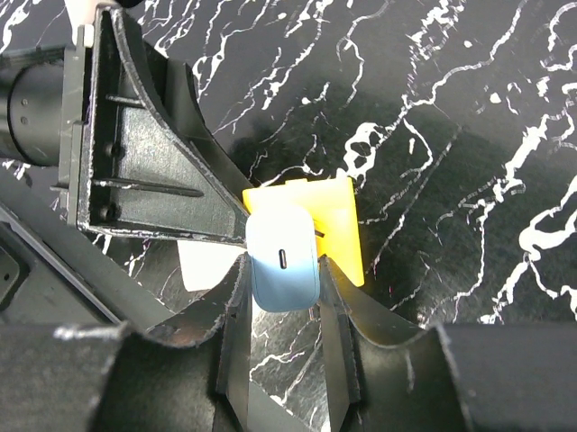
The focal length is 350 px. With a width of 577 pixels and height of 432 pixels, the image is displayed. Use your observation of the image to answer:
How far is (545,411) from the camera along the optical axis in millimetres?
29

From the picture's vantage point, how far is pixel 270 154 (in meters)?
0.279

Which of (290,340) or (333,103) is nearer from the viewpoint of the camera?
(290,340)

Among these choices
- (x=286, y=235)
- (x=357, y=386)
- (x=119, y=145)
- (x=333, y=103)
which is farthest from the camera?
(x=333, y=103)

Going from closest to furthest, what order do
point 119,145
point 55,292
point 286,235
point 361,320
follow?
point 361,320 < point 286,235 < point 119,145 < point 55,292

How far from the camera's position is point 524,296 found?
212 millimetres

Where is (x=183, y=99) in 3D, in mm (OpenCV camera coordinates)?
(-63, -70, 205)

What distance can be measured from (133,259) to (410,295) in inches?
8.53

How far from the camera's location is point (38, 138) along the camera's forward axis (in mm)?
182

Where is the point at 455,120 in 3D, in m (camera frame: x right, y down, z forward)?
(0.115, -0.070, 0.247)

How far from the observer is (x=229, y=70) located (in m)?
0.308

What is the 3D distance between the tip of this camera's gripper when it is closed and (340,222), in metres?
0.046

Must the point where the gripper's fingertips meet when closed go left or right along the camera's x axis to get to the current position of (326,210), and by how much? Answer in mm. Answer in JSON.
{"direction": "right", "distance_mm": 20}

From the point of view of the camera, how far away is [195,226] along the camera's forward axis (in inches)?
6.92

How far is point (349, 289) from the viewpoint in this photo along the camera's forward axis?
105mm

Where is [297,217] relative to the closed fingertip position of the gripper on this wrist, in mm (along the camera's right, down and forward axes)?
(4, -20, -8)

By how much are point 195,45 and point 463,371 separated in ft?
1.176

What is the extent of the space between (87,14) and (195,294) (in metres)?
0.187

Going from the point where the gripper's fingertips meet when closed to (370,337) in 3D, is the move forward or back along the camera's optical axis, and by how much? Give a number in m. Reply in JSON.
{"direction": "back", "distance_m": 0.081}

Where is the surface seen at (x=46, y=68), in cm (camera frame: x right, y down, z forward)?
(-13.1, -8.1, 18.6)

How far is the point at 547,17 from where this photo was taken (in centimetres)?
24.7

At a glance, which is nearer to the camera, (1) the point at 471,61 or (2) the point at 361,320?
(2) the point at 361,320

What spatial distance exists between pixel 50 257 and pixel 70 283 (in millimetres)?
36

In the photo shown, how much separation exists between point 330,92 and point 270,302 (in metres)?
0.195

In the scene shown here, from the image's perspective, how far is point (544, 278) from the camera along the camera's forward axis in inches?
8.32

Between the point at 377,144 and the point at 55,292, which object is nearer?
the point at 377,144

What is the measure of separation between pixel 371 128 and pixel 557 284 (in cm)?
15.6
